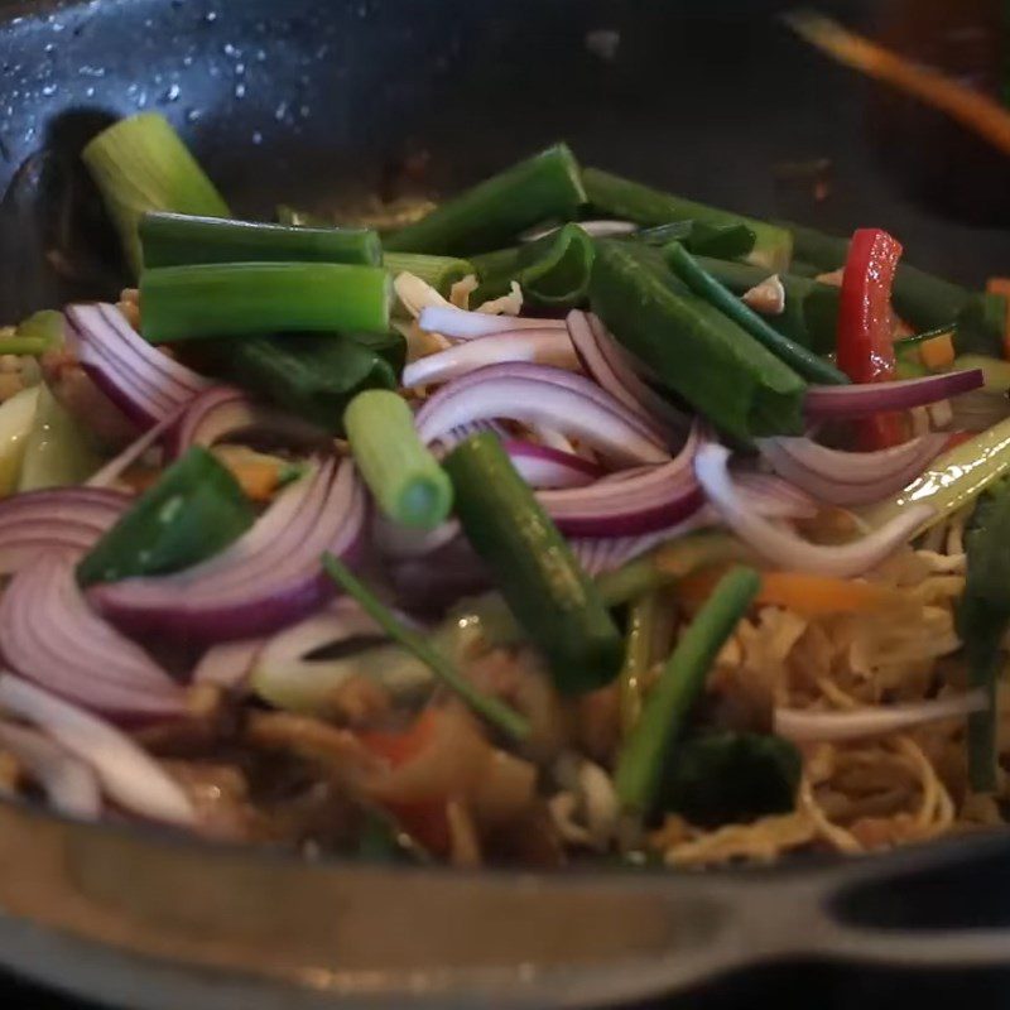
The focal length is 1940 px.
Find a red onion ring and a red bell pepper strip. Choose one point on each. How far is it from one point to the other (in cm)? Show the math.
Red onion ring: at (253, 568), depth ~ 34.4 cm
Red bell pepper strip: at (869, 327), depth ~ 41.1 cm
Difference across the image ~ 13.1 cm
Depth difference = 41.1 - 34.4 = 6.7 cm
Distance = sqrt(difference across the image**2 + depth difference**2) = sqrt(13.1**2 + 6.7**2) = 14.7 cm
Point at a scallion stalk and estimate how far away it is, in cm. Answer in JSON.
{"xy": [261, 298], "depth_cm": 37.5}
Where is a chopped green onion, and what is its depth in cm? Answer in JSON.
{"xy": [533, 567], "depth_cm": 33.7}
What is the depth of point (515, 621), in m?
0.347
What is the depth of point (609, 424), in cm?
38.0
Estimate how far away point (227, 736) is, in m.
0.339
